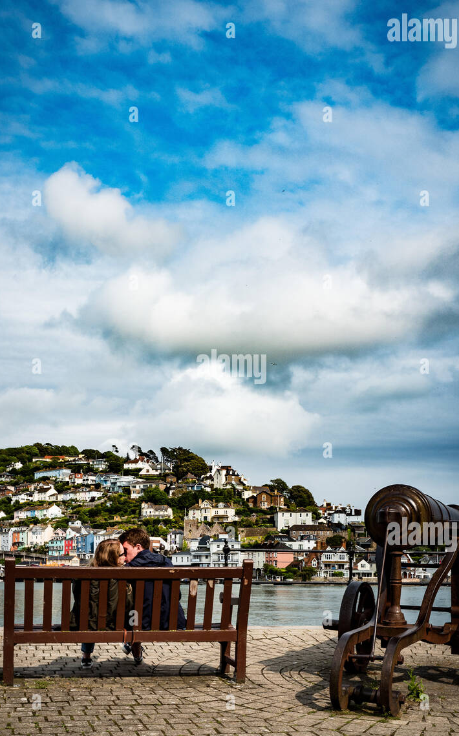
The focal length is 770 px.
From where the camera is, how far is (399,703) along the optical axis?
5584mm

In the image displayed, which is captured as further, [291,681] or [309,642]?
[309,642]

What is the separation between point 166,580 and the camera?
256 inches

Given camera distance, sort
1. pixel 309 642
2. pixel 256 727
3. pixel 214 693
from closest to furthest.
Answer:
pixel 256 727 → pixel 214 693 → pixel 309 642

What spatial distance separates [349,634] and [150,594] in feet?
7.22

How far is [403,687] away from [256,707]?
66.6 inches

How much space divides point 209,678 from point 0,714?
215cm

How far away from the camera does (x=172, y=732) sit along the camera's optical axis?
4.84 m

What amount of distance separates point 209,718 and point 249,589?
167 cm

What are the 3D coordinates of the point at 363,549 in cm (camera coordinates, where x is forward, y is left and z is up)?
(953, -168, -228)

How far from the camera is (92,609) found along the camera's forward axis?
21.6 ft

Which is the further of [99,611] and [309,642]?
[309,642]

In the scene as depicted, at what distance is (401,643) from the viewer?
5802 millimetres

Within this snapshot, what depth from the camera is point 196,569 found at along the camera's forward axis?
6265 millimetres

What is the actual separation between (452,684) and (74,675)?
3421 millimetres

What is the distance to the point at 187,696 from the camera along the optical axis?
19.8ft

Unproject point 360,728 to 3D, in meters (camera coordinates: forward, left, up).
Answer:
(5.08, -0.88, -2.44)

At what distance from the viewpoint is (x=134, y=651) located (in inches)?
298

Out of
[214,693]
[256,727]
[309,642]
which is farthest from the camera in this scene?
[309,642]

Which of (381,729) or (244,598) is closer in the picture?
(381,729)

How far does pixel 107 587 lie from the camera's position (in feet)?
20.8

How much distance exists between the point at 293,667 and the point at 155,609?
6.10ft

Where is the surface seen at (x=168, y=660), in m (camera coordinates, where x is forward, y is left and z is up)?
(7.80, 0.63, -3.03)
